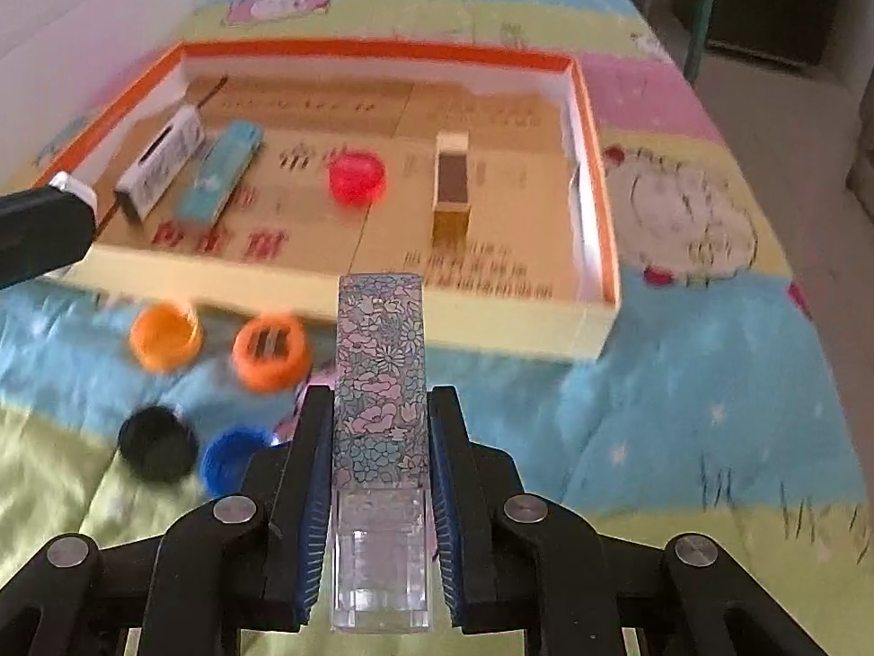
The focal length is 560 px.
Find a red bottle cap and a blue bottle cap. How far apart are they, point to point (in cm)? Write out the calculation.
Red bottle cap: pixel (357, 176), depth ~ 28.1 cm
Blue bottle cap: pixel (227, 456), depth ~ 18.2 cm
Gap across the image ~ 11.9 cm
Depth gap = 28.1 - 18.2 = 9.9 cm
Total distance = sqrt(gap across the image**2 + depth gap**2) = sqrt(11.9**2 + 9.9**2) = 15.5 cm
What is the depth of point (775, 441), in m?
0.177
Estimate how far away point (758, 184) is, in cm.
116.2
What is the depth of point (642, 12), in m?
1.899
